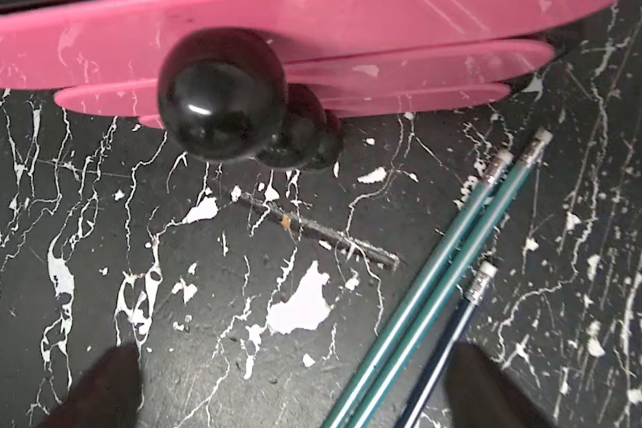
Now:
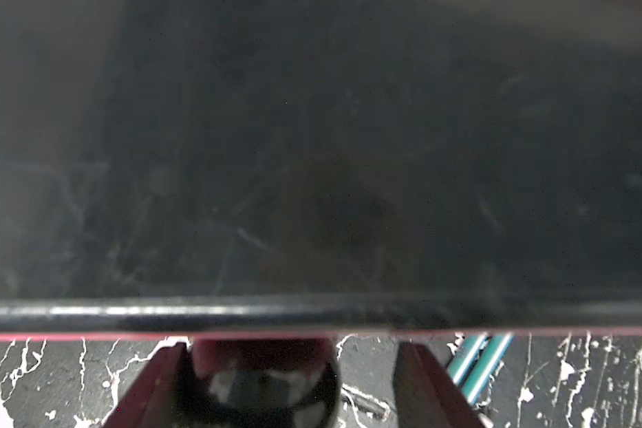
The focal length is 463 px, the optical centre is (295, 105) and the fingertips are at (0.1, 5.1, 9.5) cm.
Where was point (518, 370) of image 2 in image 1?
[523, 222]
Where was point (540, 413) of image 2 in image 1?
[545, 260]
